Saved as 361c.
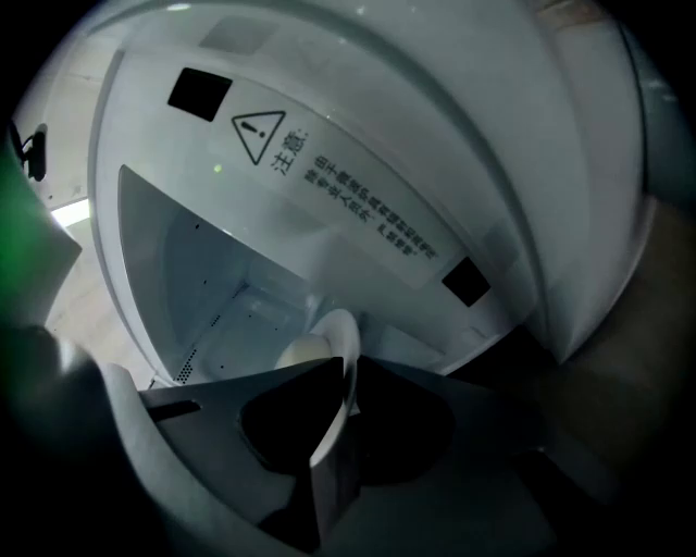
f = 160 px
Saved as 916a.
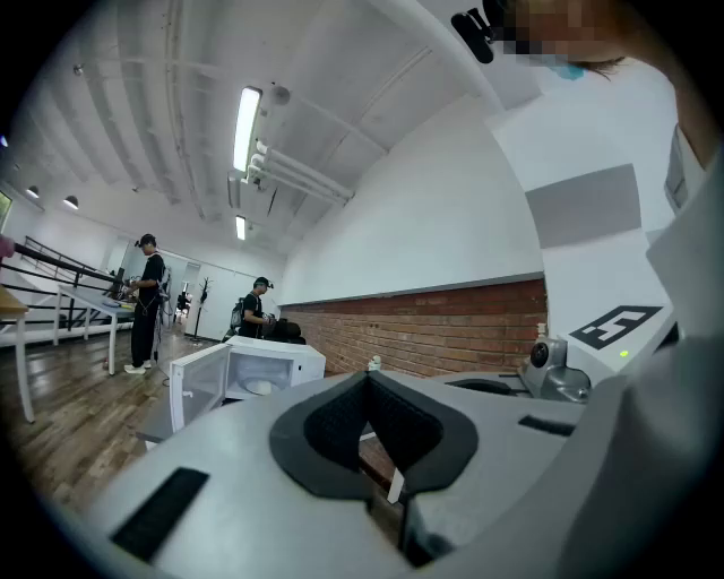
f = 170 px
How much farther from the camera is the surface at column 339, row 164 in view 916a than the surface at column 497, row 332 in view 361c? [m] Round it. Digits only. 1.94
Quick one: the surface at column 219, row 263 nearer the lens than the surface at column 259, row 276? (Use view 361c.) yes
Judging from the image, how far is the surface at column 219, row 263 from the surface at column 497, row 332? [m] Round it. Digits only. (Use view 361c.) 0.34
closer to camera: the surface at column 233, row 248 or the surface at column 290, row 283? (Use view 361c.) surface at column 233, row 248
